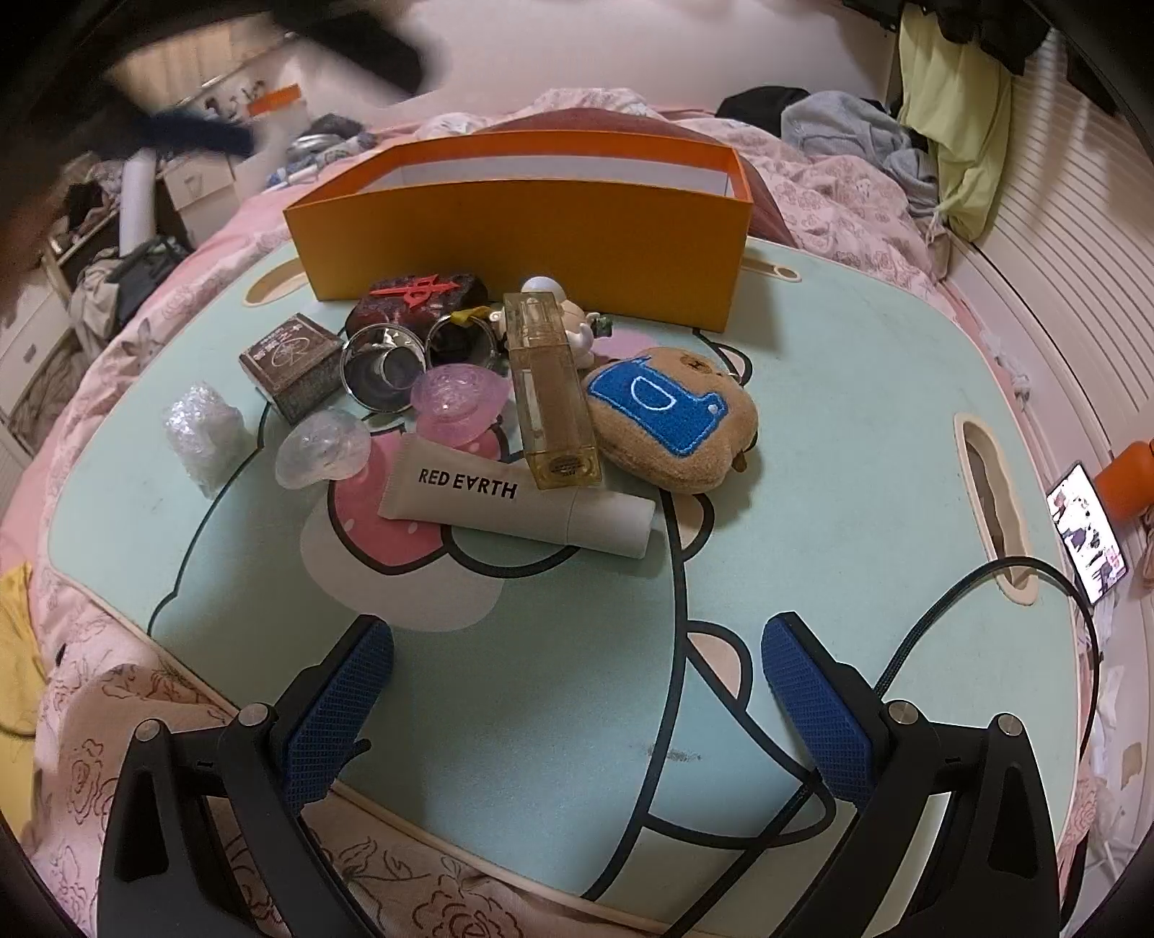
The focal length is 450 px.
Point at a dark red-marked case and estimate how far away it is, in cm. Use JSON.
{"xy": [419, 296], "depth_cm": 16.6}
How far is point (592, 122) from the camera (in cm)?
27.1
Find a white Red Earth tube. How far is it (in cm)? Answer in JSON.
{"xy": [520, 506], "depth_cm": 12.0}
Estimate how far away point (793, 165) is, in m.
0.566
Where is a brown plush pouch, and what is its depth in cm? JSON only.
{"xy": [668, 419], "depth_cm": 11.9}
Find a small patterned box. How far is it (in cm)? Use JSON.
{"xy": [293, 365], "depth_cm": 15.6}
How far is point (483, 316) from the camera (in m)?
0.161
